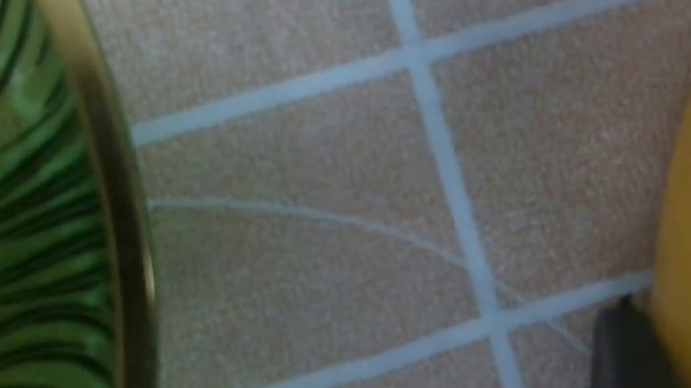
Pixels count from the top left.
- Depth estimate for pixel <378, 45>, please. Report lengths in millimeters. A rough figure will do. Reply in plain English.
- 128mm from the camera.
- Depth estimate for pixel <262, 214>, please. Report lengths in millimeters. A rough figure will do. Reply in plain English.
- 131mm from the camera.
- Depth estimate for pixel <682, 194>, please. Report lengths in millimeters. A rough figure will do. Reply in plain English.
- 101mm from the camera.
- Depth estimate for pixel <255, 226>, please. Report lengths in millimeters. A rough figure will do. Reply in plain English.
- 131mm from the camera.
- Depth estimate for pixel <585, 132>, please. Report lengths in millimeters. A rough figure will do. Reply in plain English.
- 129mm from the camera.
- Depth estimate for pixel <117, 14>, please. Report lengths in millimeters. A rough figure will do. Reply in plain English.
- 128mm from the camera.
- Let me know whether pixel <404, 169> is farther from the camera than 90mm. Write 1 for yes and 0 for no.
- 1
- How long would a straight line from pixel <682, 194> to pixel <255, 226> be, in millimeters? A rough figure will do. Reply in plain English.
- It comes to 62mm.
